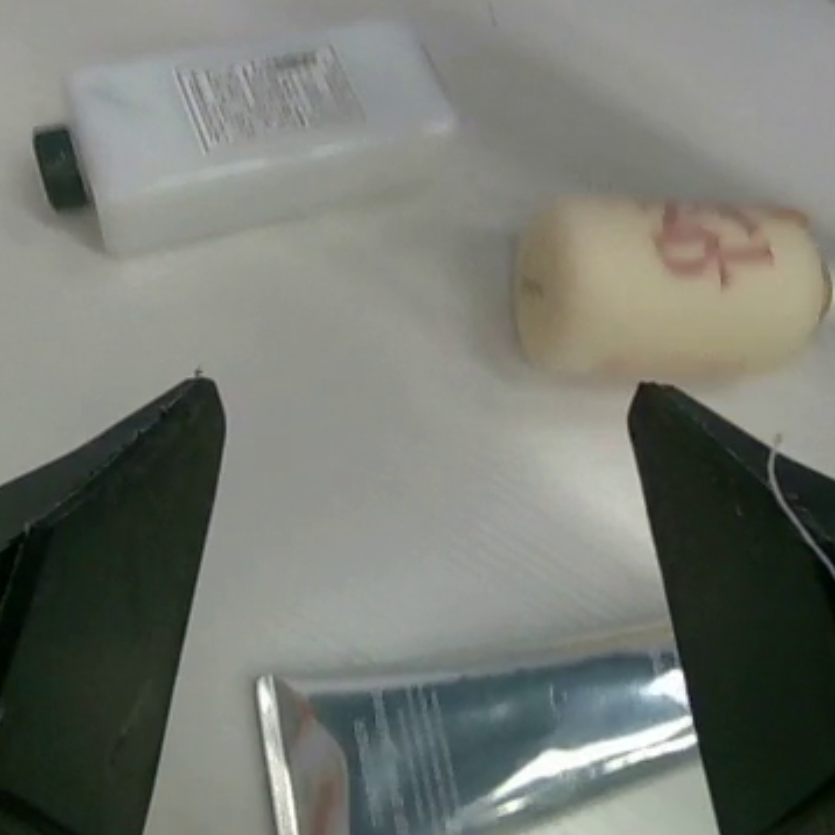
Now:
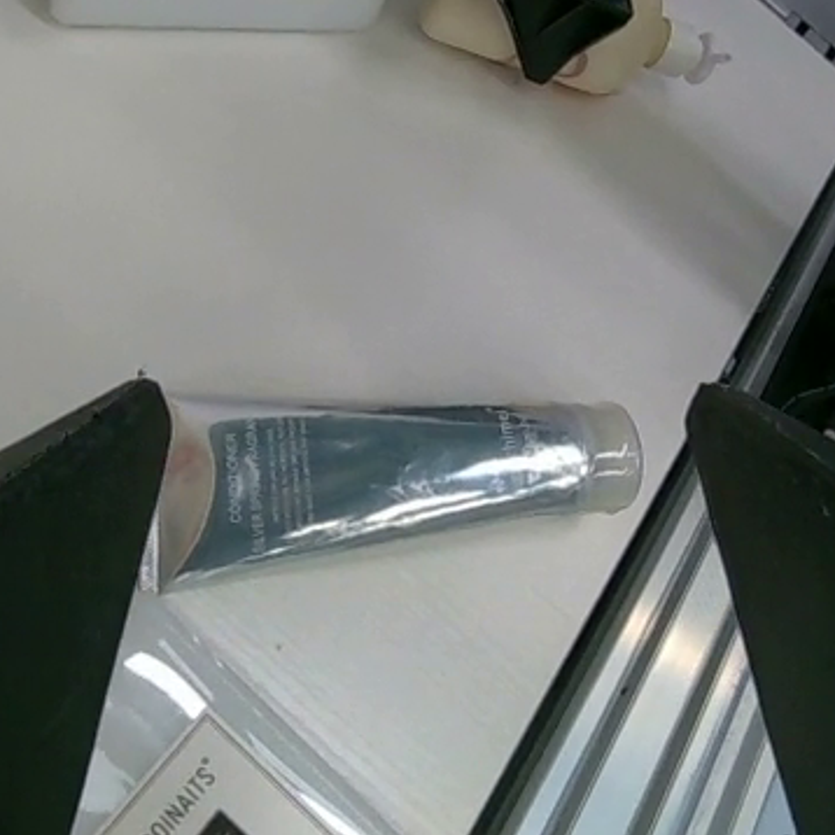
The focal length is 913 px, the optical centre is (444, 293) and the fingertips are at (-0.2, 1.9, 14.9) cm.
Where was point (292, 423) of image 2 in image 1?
[423, 695]
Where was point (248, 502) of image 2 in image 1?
[388, 799]
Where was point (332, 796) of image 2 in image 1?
out of view
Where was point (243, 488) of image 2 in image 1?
[381, 784]
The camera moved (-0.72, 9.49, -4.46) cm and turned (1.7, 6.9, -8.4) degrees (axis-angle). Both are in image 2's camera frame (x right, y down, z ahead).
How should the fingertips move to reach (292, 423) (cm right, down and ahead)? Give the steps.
In image 1: (423, 695)
Lens distortion: small
Corrected for the turn = (423, 695) rotated by (-1.7, -6.9, 8.4) degrees = (249, 718)
Shift in y = 718 - 423 = 295 px
Pixels from centre = 718 - 293 = 425 px
Depth = (focal length * move down - pixels from centre * move ahead) / shift = (913 * 9.49 - 425 * (-4.46)) / 295 = (8664.37 - (-1895.5)) / 295 = 10559.87 / 295 = 35.8 cm
Right of the camera = (x - centre x) * depth / focal length = (292 - 444) * 35.8 / 913 = -6.0 cm
Down from the camera = (y - centre y) * depth / focal length = (423 - 293) * 35.8 / 913 = 5.1 cm
From the fingertips = (right, down, depth) - fingertips = (-6.0, 5.1, 35.8) - (-0.2, 1.9, 14.9) = (-5.8, 3.2, 20.9) cm
Between the fingers? no
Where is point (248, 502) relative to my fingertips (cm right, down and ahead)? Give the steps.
In image 1: (388, 799)
Lens distortion: small
Corrected for the turn = (388, 799) rotated by (-1.7, -6.9, 8.4) degrees = (196, 823)
Shift in y = 823 - 502 = 321 px
Pixels from centre = 823 - 293 = 530 px
Depth = (focal length * move down - pixels from centre * move ahead) / shift = (913 * 9.49 - 530 * (-4.46)) / 321 = (8664.37 - (-2363.8)) / 321 = 11028.17 / 321 = 34.4 cm
Right of the camera = (x - centre x) * depth / focal length = (248 - 444) * 34.4 / 913 = -7.4 cm
Down from the camera = (y - centre y) * depth / focal length = (502 - 293) * 34.4 / 913 = 7.9 cm
From the fingertips = (right, down, depth) - fingertips = (-7.4, 7.9, 34.4) - (-0.2, 1.9, 14.9) = (-7.2, 6.0, 19.5) cm
Between the fingers? no
